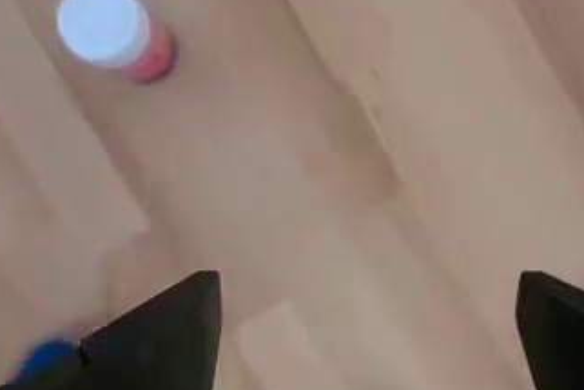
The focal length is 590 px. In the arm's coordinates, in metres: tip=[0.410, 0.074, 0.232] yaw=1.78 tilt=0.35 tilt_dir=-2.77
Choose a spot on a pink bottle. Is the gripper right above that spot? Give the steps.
Pink bottle: at (116, 29)
Going straight down, the gripper lands at: (362, 219)
Offset right in the image ≈ -0.114 m
Offset up in the image ≈ 0.092 m
Image right, in the arm's axes = (cos(yaw), sin(yaw)) = (cos(1.78), sin(1.78)) = (-0.208, 0.978)
Image up, in the arm's axes = (-sin(yaw), cos(yaw)) = (-0.978, -0.208)
Move = offset right * image right + offset up * image up = -0.114 * (-0.208, 0.978) + 0.092 * (-0.978, -0.208) = (-0.066, -0.131) m
Target = tip + move = (0.410, 0.074) + (-0.066, -0.131) = (0.344, -0.057) m
Distance to move = sqrt((-0.066)^2 + (-0.131)^2) = 0.147 m
Lined up (within 0.02 m)? 0.147 >= 0.02, so no
